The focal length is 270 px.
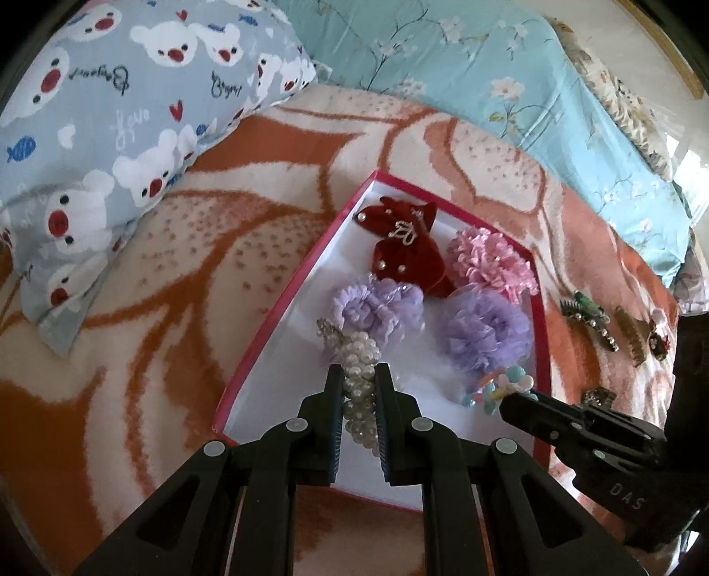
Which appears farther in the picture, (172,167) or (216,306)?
(172,167)

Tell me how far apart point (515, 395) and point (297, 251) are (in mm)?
189

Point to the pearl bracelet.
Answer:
(359, 358)

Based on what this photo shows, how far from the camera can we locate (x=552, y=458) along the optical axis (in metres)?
0.165

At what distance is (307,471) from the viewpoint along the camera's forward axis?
64 millimetres

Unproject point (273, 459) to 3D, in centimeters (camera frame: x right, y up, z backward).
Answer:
(-2.3, -4.2, -6.4)

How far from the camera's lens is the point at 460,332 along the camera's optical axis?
0.194 meters

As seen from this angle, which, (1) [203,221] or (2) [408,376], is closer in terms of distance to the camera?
(2) [408,376]

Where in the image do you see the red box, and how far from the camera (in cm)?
(283, 311), 16.7 cm

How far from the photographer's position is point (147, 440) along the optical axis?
11.0 cm

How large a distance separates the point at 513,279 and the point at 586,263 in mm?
321

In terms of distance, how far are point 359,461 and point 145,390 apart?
5.40 inches

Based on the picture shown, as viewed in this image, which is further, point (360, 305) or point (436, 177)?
point (436, 177)

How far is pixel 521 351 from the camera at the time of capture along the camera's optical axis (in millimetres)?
193

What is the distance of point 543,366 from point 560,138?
475 mm

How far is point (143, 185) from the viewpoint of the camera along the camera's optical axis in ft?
0.540

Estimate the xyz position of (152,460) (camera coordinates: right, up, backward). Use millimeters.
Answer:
(-119, -90, -105)

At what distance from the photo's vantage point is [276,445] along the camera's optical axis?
6.9 cm

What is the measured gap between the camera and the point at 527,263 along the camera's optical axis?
238mm
